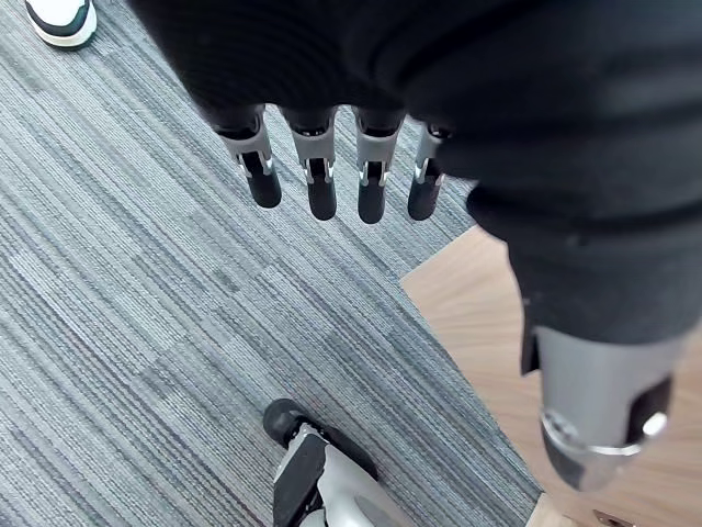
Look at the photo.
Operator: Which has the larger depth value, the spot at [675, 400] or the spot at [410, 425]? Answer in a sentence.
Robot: The spot at [410, 425] lies farther out.
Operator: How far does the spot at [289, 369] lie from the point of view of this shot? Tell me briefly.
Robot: Approximately 0.516 meters.
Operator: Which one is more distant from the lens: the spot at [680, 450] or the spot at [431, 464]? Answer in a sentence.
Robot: It would be the spot at [431, 464].
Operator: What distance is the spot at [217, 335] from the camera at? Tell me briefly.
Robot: Roughly 0.506 meters from the viewpoint.
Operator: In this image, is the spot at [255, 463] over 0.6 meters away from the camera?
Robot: No.
